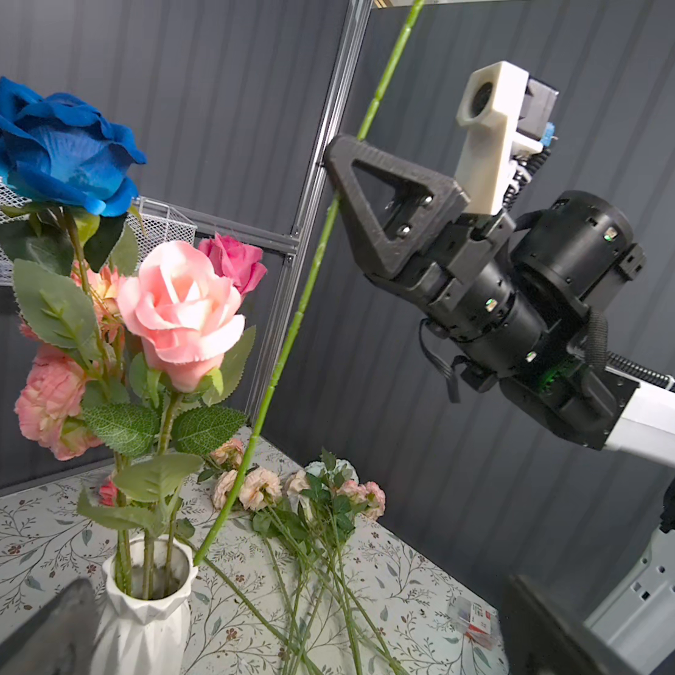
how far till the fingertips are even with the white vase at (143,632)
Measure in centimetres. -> Approximately 12.7 centimetres.
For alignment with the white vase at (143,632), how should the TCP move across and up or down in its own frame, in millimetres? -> It's 112 millimetres to the left and 211 millimetres down.
